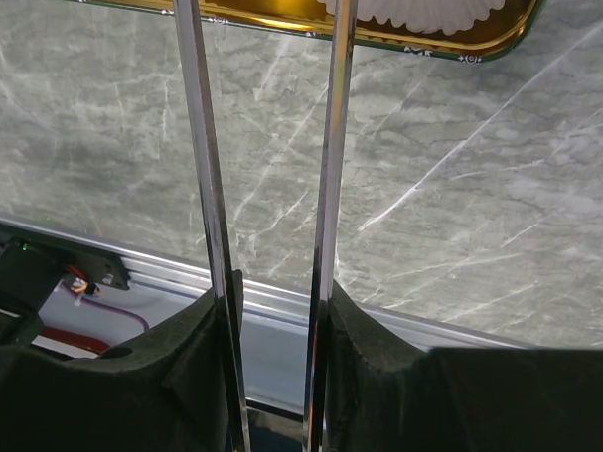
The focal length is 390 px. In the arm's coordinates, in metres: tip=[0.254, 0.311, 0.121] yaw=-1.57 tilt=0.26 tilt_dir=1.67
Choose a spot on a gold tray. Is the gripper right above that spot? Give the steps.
Gold tray: at (295, 15)
Spot straight below the gripper: (334, 118)
Error right in the picture ≈ -0.008 m
Error up in the picture ≈ 0.073 m
Picture right, in the arm's axes = (cos(yaw), sin(yaw)) = (cos(-1.57), sin(-1.57)) = (0.001, -1.000)
Picture up, in the arm's axes = (-sin(yaw), cos(yaw)) = (1.000, 0.001)
Move = error right × picture right + error up × picture up = -0.008 × (0.001, -1.000) + 0.073 × (1.000, 0.001) = (0.073, 0.008) m
New position = tip + move = (0.254, 0.311) + (0.073, 0.008) = (0.327, 0.319) m
Length of the move = √(0.073² + 0.008²) = 0.073 m
Lined up (within 0.02 m)? 0.073 ≥ 0.02, so no
